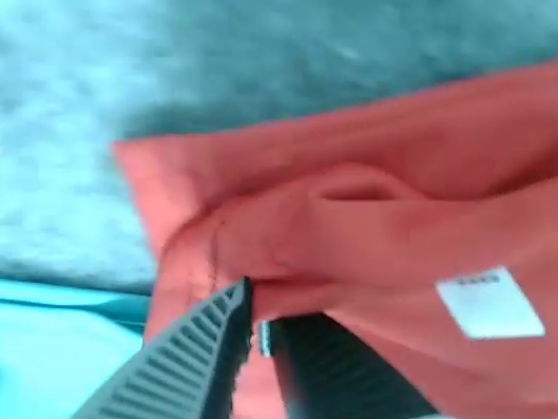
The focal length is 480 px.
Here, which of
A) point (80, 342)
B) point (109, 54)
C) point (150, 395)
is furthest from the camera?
point (80, 342)

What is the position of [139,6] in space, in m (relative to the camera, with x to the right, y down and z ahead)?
(-0.029, -0.042, 0.102)

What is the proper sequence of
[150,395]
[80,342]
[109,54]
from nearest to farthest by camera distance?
[150,395] → [109,54] → [80,342]

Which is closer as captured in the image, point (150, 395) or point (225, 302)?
point (150, 395)

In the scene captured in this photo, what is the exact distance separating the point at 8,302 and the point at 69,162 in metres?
0.050

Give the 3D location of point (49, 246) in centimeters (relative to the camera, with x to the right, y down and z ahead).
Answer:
(-6.4, 1.0, 13.5)

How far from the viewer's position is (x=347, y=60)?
11.0 centimetres

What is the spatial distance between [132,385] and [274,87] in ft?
0.232

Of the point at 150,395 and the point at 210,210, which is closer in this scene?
the point at 150,395

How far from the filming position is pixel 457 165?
122mm

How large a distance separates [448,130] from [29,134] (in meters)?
0.101

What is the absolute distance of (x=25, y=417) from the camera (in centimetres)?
16.5

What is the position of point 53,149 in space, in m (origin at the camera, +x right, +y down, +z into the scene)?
(-0.055, -0.015, 0.118)

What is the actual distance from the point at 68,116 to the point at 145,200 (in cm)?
2.6

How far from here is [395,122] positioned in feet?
0.383

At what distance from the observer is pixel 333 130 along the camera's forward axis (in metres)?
0.117

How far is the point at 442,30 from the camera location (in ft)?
0.352

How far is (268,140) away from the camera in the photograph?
4.62 inches

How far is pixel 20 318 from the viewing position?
142mm

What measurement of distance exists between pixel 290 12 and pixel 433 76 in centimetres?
3.7

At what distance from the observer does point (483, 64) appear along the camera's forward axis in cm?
11.3

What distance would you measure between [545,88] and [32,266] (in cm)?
14.5

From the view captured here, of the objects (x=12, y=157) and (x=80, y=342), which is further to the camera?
(x=80, y=342)
